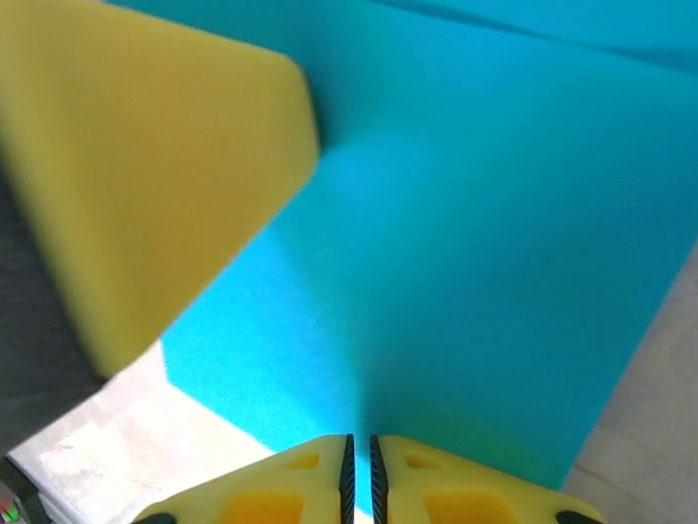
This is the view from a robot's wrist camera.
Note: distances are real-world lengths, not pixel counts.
line length point column 113, row 180 to point column 32, row 17: 13mm
point column 438, row 497 depth: 67mm
more distant: point column 457, row 198 or point column 113, row 180: point column 457, row 198
additional distance point column 306, row 110 beyond point column 32, row 17: 31mm
